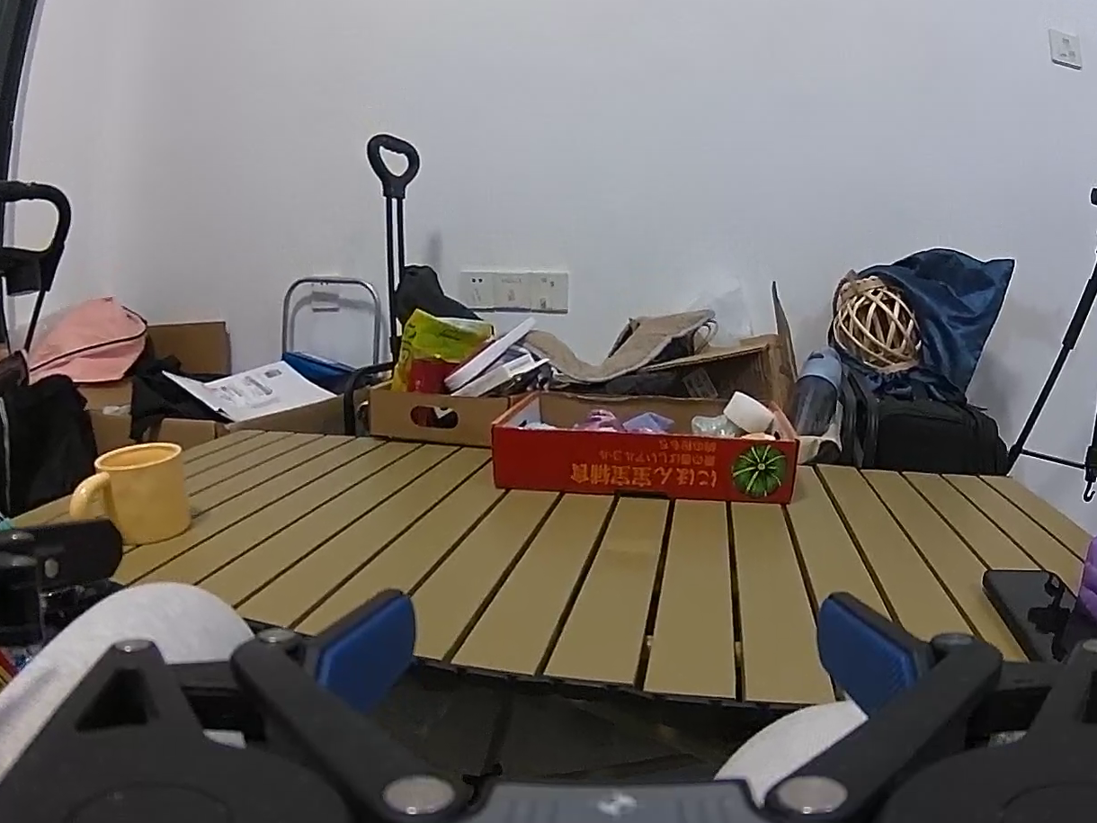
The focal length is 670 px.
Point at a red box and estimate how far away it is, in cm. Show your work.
Position in the image: (683, 464)
Opposite edges: (492, 438), (797, 455)
Apparent size = sqrt((797 - 492)**2 + (455 - 438)**2) = 305 px
True size ~ 31.9 cm
Distance = focal length * true size / apparent size = 670 * 31.9 / 305 = 70.1 cm
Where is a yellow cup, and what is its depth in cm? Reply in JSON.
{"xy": [138, 484], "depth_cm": 49.0}
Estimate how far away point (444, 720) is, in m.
0.372
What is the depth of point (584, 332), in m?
1.445
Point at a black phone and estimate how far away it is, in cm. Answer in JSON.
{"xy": [1038, 606], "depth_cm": 41.7}
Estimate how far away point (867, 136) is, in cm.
124.9
